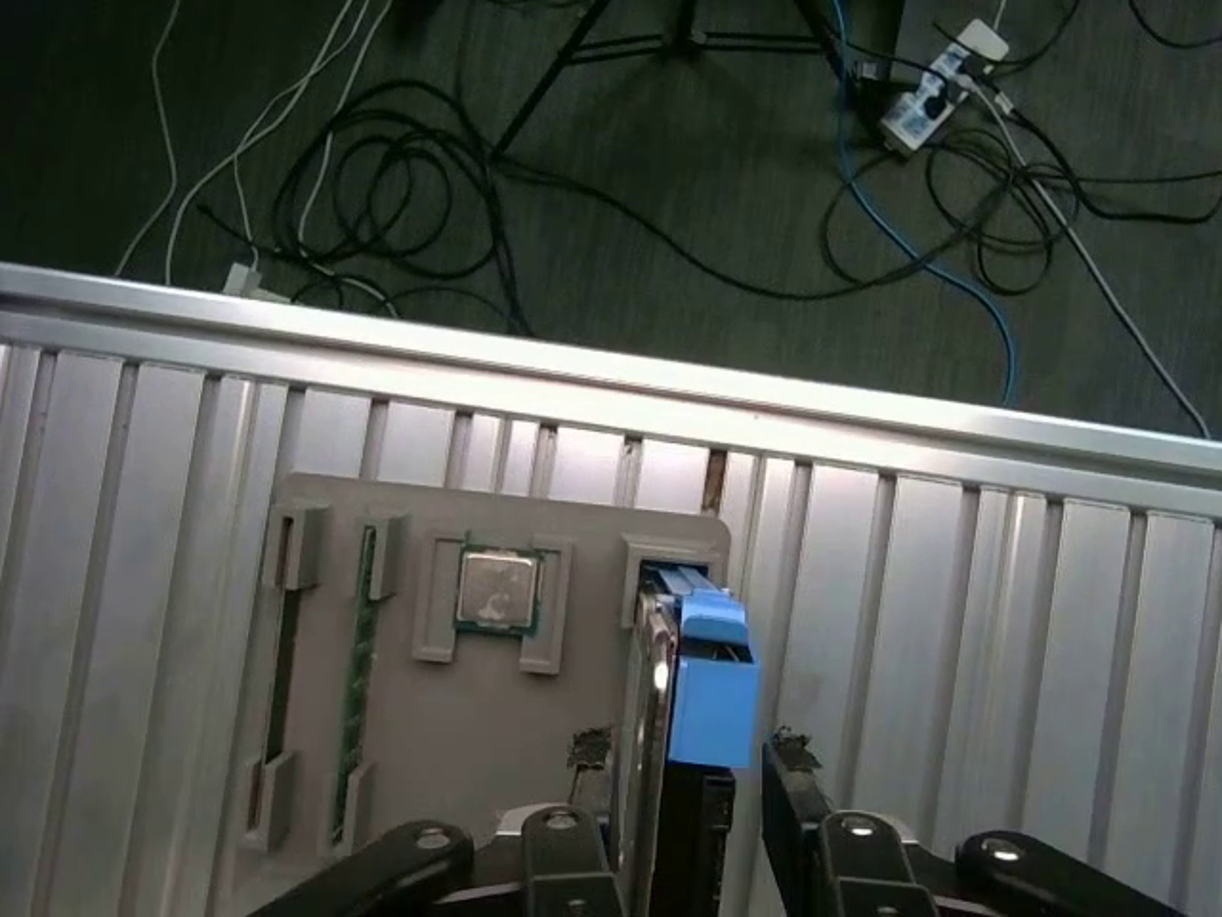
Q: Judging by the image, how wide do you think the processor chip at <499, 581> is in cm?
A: roughly 3.3cm
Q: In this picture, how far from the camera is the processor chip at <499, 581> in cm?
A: Somewhere near 32.7cm.
